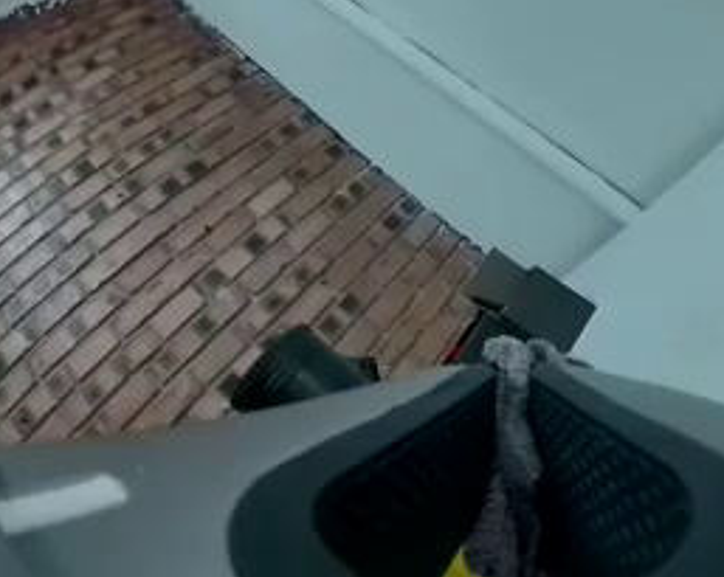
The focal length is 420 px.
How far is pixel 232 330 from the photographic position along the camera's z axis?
860 millimetres

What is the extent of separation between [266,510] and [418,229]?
3.041ft

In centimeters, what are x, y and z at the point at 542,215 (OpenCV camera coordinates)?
(32.5, -12.6, 72.7)

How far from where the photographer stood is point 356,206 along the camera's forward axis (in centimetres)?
97.0

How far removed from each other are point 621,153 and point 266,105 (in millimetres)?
852

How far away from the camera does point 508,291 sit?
54.5 centimetres

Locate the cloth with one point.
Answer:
(514, 437)

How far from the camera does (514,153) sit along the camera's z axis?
0.661 metres

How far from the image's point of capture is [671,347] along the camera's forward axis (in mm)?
287

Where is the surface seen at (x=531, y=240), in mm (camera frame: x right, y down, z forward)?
(331, -87, 807)

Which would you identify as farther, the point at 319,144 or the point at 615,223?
the point at 319,144

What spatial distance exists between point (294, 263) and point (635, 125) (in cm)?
69.3

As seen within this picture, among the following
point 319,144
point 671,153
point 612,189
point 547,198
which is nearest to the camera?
point 671,153

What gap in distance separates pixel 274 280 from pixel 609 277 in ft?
2.069

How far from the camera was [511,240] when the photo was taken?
852 mm

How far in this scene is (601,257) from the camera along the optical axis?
61.6 centimetres

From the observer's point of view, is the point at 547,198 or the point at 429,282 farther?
the point at 429,282

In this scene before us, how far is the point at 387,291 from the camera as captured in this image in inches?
35.98
